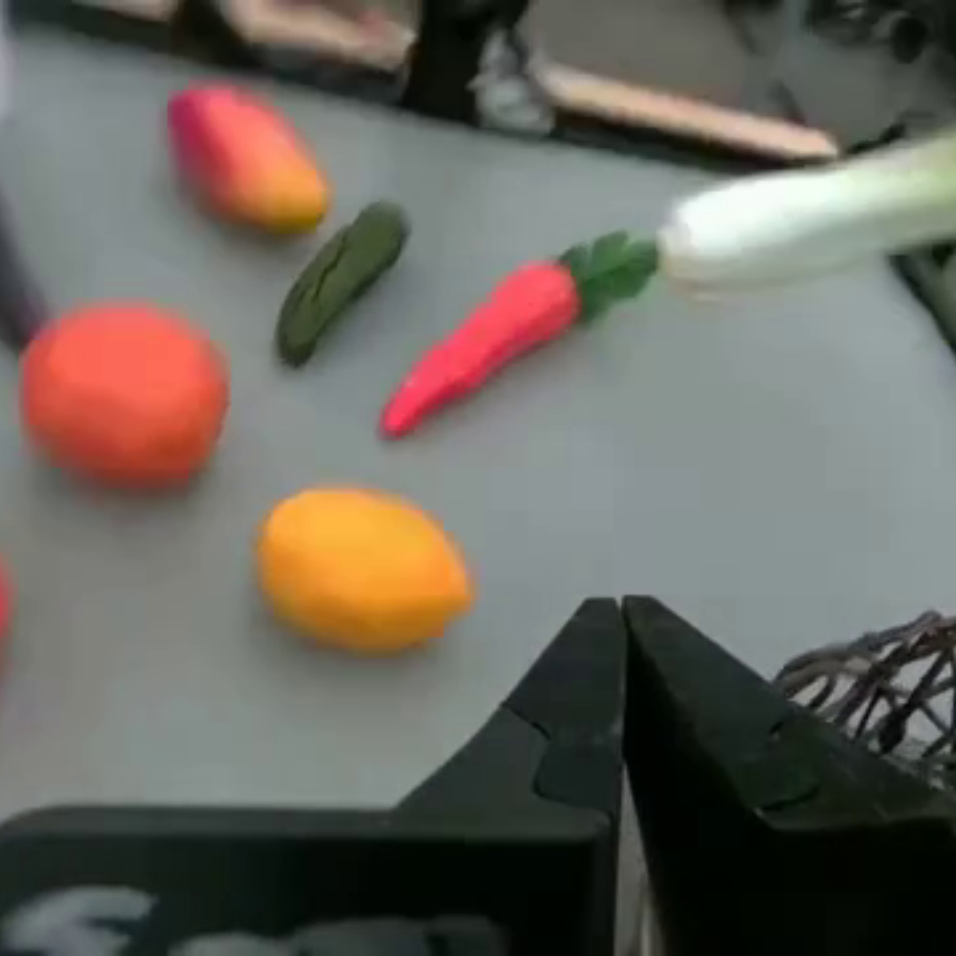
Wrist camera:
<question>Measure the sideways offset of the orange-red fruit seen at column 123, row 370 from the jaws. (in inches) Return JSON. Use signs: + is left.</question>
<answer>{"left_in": 6.3}</answer>
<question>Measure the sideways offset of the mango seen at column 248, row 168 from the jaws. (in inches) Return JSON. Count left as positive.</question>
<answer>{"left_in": 6.4}</answer>
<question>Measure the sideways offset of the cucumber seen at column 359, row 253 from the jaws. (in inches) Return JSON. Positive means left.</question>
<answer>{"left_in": 4.0}</answer>
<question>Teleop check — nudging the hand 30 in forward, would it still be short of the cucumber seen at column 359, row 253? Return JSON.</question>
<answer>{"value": false}</answer>
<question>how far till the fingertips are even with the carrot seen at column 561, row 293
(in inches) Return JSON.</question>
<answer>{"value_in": 14.6}</answer>
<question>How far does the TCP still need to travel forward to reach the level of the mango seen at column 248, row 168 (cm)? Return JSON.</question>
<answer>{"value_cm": 39.1}</answer>
